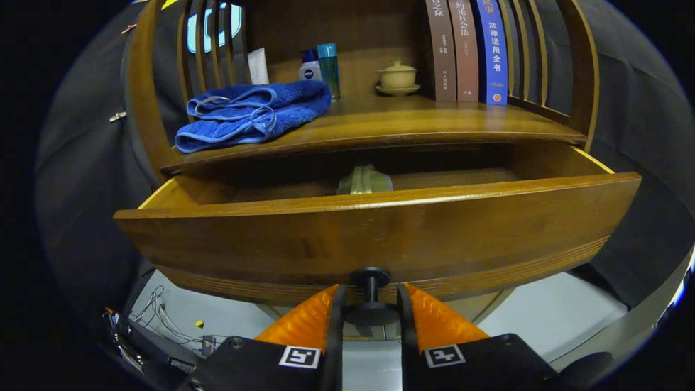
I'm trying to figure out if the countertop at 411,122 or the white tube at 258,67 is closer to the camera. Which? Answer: The countertop
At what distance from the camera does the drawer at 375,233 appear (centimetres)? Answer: About 12.1 cm
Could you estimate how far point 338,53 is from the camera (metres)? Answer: About 0.424 m
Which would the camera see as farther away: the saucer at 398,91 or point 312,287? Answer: The saucer at 398,91
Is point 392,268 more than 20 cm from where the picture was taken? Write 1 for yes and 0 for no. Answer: 0
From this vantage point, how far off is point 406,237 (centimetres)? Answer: About 12.1 cm
